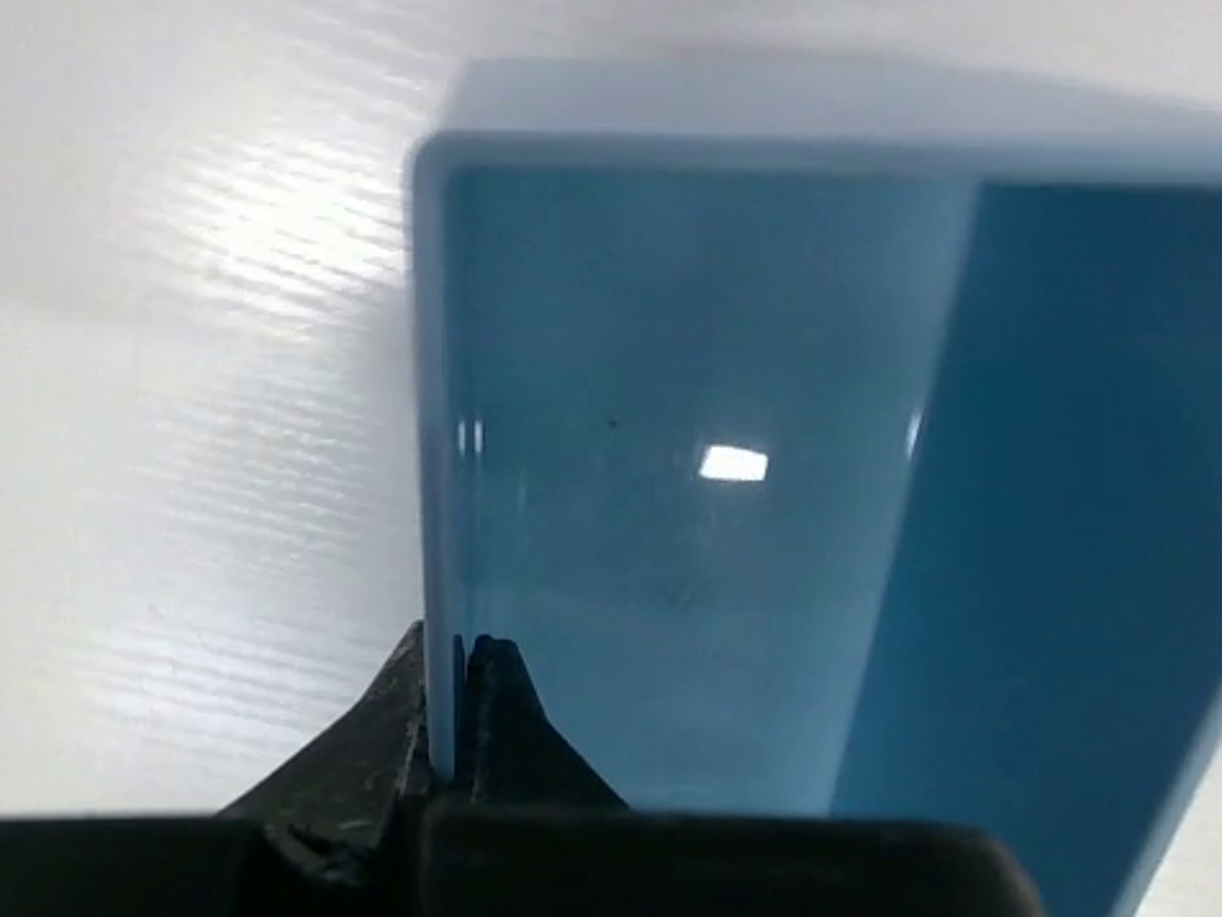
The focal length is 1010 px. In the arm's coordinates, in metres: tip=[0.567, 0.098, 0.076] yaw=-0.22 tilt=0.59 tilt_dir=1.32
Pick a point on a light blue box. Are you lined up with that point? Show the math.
Light blue box: pixel (874, 401)
Spot straight below the gripper: (471, 554)
Gap right in the picture ≈ 0.074 m
Gap up in the picture ≈ 0.031 m
Picture right, in the arm's axes = (cos(yaw), sin(yaw)) = (cos(-0.22), sin(-0.22)) = (0.976, -0.218)
Picture up, in the arm's axes = (-sin(yaw), cos(yaw)) = (0.218, 0.976)
Move = gap right × picture right + gap up × picture up = 0.074 × (0.976, -0.218) + 0.031 × (0.218, 0.976) = (0.079, 0.014) m
Target = tip + move = (0.567, 0.098) + (0.079, 0.014) = (0.646, 0.112) m
Distance to move = √(0.079² + 0.014²) = 0.080 m
Lined up (within 0.02 m)? 0.080 ≥ 0.02, so no
